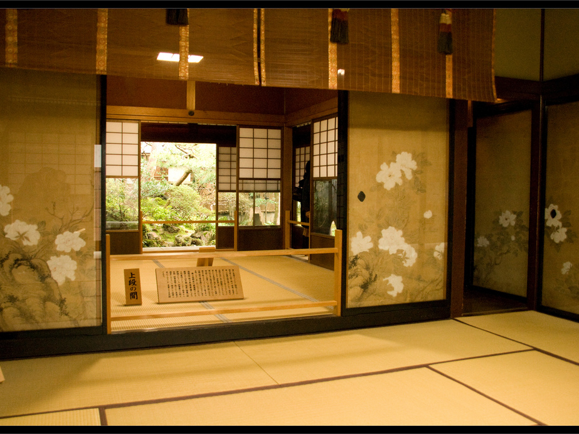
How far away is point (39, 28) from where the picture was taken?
2642 millimetres

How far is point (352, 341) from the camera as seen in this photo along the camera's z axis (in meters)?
3.29

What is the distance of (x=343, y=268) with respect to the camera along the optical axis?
3567 millimetres

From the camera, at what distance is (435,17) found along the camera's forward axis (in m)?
3.53

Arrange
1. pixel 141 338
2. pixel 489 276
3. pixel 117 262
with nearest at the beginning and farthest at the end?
1. pixel 141 338
2. pixel 489 276
3. pixel 117 262

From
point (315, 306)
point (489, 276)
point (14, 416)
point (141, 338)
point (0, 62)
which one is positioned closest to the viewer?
point (14, 416)

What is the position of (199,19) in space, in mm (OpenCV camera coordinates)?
(-565, -1237, 2934)

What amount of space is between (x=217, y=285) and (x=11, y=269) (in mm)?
1864

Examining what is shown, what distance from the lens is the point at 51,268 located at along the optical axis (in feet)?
9.40

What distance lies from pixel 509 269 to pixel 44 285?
4.01 metres

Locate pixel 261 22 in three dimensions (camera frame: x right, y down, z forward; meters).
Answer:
(-0.18, -1.27, 3.06)

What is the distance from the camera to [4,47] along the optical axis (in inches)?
102

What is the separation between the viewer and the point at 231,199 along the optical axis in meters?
9.93

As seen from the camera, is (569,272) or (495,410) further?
(569,272)

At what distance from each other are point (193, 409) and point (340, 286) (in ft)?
5.35

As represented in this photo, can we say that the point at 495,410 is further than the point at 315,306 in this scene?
No

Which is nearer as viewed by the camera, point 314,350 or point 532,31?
point 314,350

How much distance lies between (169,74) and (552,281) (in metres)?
3.58

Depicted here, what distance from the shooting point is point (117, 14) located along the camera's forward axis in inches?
109

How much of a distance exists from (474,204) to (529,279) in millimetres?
1038

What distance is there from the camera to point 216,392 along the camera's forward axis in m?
2.38

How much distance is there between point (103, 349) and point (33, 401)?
2.41ft

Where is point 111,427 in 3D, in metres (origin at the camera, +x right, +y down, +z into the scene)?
(-0.76, 0.90, 2.00)
